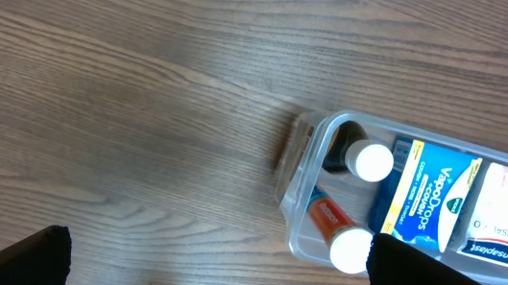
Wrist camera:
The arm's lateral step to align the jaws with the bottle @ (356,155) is 4.2 in right.
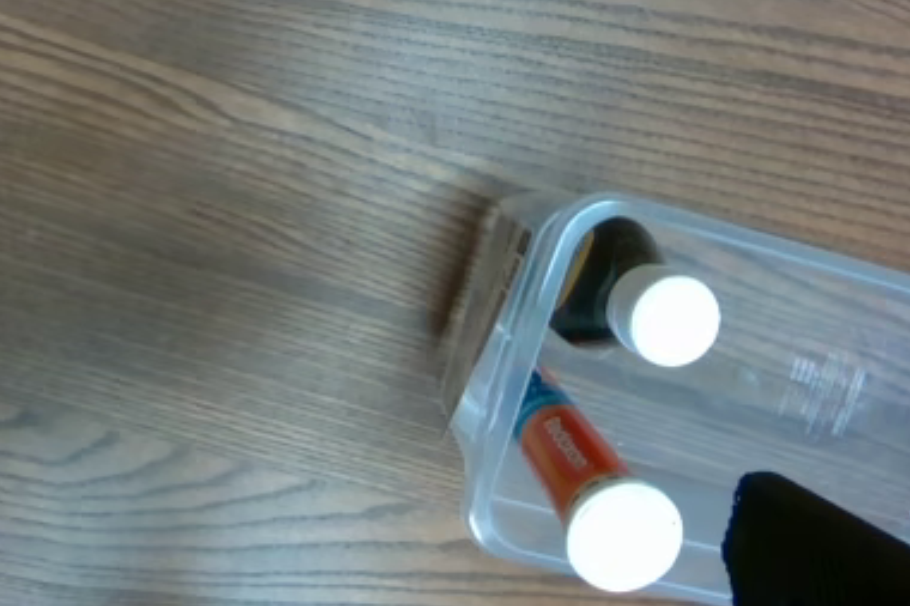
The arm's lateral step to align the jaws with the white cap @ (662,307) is 3.8 in right.
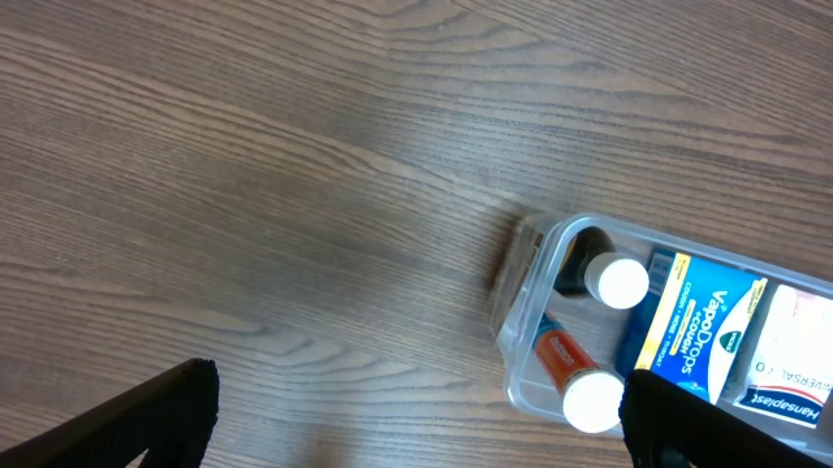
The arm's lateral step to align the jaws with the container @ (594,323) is 6.0 in right.
